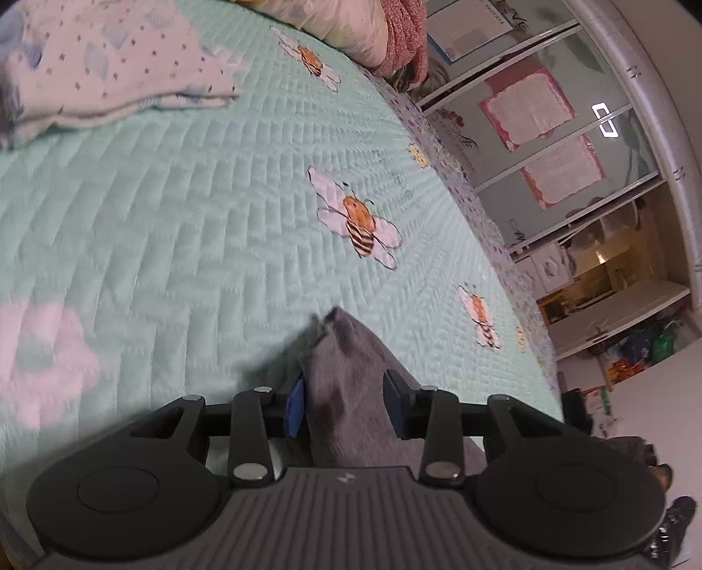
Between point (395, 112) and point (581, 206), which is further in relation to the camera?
point (581, 206)

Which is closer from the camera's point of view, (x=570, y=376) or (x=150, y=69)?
(x=150, y=69)

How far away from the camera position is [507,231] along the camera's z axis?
2.251 meters

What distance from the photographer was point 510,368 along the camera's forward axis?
59.2cm

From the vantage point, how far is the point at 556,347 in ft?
8.370

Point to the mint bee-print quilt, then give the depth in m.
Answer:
[197,211], 0.175 m

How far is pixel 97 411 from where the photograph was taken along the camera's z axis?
93mm

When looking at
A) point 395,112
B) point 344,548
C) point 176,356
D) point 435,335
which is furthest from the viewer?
point 395,112

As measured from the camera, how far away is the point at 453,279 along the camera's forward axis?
0.515 metres

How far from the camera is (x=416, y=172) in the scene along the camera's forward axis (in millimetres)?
659

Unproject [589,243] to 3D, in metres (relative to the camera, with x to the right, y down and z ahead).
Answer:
(2.105, -0.456, 2.206)

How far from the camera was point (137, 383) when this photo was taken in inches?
4.40

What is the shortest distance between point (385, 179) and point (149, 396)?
17.20 inches

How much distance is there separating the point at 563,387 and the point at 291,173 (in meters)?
2.826

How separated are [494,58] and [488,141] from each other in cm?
65.5

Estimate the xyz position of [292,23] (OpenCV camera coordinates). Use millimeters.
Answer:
(-108, -557, 485)

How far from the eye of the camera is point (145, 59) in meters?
0.151

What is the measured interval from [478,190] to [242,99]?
7.527 ft
